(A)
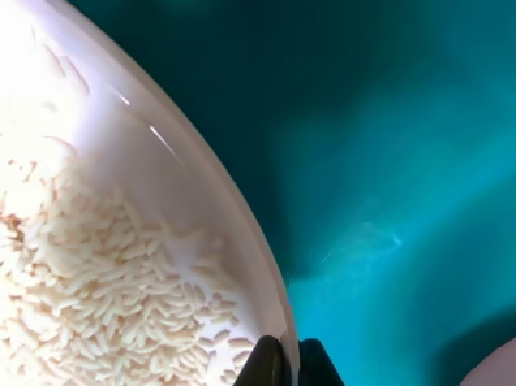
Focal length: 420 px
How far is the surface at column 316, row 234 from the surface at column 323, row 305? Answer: 2.3 centimetres
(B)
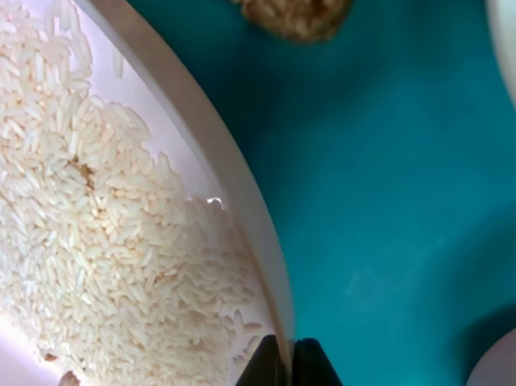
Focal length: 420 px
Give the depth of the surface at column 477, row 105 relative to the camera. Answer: 12.1 centimetres
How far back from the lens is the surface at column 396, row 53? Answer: 12.2 centimetres
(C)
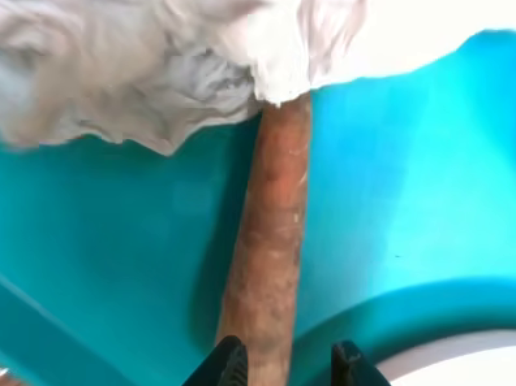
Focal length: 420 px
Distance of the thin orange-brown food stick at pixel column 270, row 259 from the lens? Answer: 12.7 centimetres
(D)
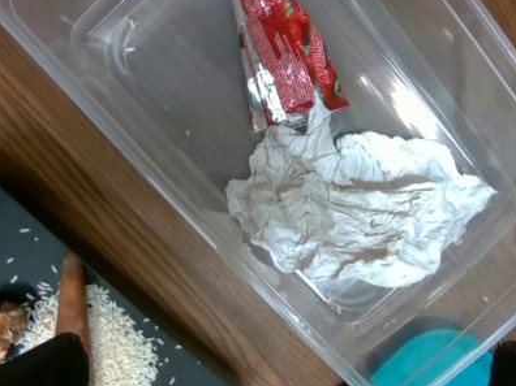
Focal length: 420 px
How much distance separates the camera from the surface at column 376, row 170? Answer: 30.2 centimetres
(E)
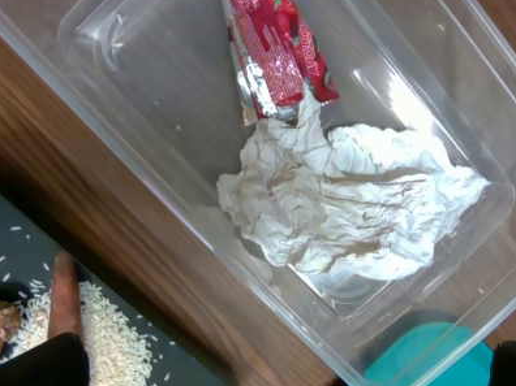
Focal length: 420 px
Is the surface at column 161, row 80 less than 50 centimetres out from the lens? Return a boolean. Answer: true
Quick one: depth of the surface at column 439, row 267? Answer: 32.4 centimetres
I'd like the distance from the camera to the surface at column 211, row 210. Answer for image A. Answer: 9.2 centimetres
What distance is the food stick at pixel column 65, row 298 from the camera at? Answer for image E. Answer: 30.1 centimetres
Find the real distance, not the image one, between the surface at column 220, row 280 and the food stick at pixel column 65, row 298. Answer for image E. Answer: 10.8 centimetres
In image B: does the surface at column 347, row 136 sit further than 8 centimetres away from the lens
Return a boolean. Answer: true
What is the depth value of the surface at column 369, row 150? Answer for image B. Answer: 13.5 centimetres
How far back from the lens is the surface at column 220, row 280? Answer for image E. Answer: 32.6 centimetres
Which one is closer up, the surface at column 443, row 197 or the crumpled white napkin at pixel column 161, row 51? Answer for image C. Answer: the crumpled white napkin at pixel column 161, row 51
